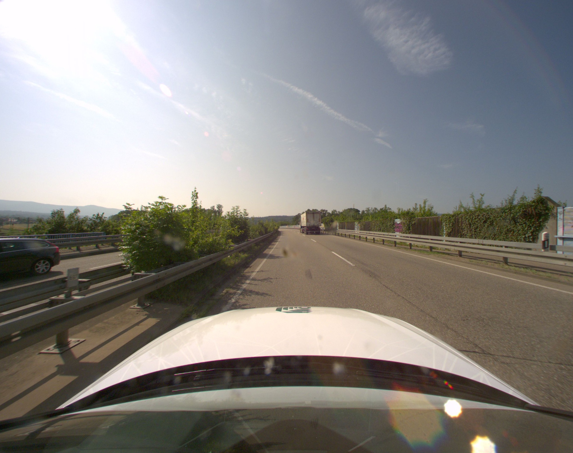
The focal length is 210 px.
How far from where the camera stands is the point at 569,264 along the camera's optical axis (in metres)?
5.54

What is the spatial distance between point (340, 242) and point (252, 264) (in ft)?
34.8

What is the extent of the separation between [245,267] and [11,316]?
246 inches

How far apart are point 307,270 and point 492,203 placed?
1084cm

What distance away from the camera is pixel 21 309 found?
2319 mm

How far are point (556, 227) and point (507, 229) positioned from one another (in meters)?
1.79

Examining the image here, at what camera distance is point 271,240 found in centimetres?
2100

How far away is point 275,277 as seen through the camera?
656 cm

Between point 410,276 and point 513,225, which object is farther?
point 513,225

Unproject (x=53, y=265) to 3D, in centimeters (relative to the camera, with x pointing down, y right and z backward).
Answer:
(162, -961, -871)

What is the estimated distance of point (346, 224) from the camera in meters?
38.2

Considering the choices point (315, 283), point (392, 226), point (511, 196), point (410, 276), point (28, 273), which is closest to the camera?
point (315, 283)

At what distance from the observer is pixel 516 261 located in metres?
8.06

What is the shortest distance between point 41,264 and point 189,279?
732 cm

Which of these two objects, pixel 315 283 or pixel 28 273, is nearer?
pixel 315 283

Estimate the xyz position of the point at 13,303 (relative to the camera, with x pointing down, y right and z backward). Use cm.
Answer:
(110, -391, -303)

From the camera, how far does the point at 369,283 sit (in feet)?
18.4

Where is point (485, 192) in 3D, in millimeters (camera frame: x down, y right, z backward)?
(-1762, 10631, -11692)

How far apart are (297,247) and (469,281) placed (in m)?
10.2

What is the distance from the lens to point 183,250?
537 cm

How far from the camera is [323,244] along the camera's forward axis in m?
16.8

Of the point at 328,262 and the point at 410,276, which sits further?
the point at 328,262

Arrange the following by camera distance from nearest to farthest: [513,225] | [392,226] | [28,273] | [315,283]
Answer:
[315,283]
[28,273]
[513,225]
[392,226]
